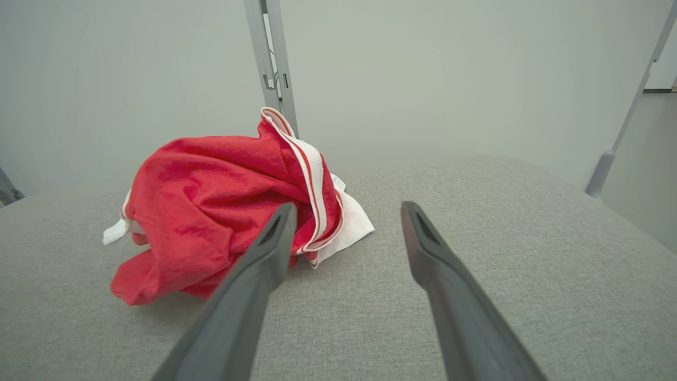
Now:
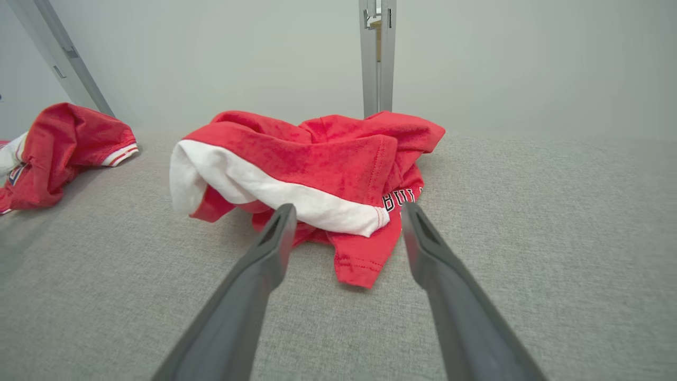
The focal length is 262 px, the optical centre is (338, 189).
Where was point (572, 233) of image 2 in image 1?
[398, 225]
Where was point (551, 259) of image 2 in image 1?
[382, 243]
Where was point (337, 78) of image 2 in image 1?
[248, 129]
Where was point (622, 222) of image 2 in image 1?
[432, 213]
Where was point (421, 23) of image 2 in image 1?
[311, 84]
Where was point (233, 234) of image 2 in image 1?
hidden
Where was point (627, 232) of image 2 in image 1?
[434, 219]
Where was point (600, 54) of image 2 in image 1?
[443, 99]
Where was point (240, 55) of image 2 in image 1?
[153, 115]
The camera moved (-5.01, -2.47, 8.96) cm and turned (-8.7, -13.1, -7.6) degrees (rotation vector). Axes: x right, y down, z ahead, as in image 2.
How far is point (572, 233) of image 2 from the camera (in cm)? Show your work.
Same point in image 1: (398, 225)
Lens distortion: small
Without the rotation = (398, 225) rotated by (8.7, 13.1, 7.6) degrees = (461, 199)
Parallax in x = 461 - 572 = -111 px
Pixels from centre = 461 - 338 = 123 px
Depth = (focal length · move right - pixels from centre · move ahead) / parallax = (262 · (-5.01) - 123 · 8.96) / (-111) = (-1312.62 - 1102.08) / (-111) = -2414.7 / (-111) = 21.8 cm
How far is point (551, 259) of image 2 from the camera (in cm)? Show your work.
Same point in image 1: (382, 243)
Lens distortion: small
Without the rotation = (382, 243) rotated by (8.7, 13.1, 7.6) degrees = (440, 214)
Parallax in x = 440 - 551 = -111 px
Pixels from centre = 440 - 338 = 102 px
Depth = (focal length · move right - pixels from centre · move ahead) / parallax = (262 · (-5.01) - 102 · 8.96) / (-111) = (-1312.62 - 913.92) / (-111) = -2226.54 / (-111) = 20.1 cm
